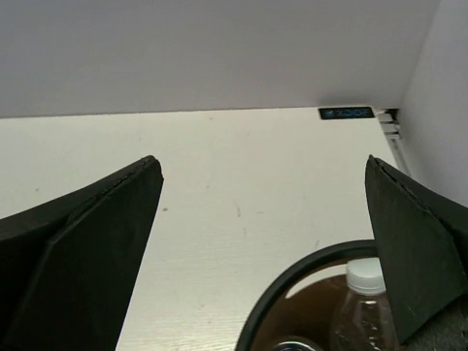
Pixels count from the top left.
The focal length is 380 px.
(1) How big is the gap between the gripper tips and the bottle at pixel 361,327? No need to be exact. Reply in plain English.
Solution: The distance from the fingertips to the bottle at pixel 361,327 is 8 in.
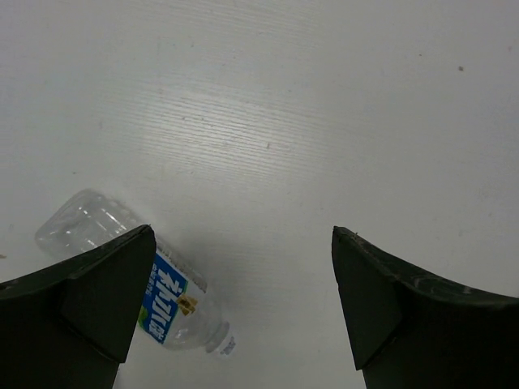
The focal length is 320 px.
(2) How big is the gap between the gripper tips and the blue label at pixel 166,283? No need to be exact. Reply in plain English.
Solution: The distance from the fingertips to the blue label at pixel 166,283 is 5 in.
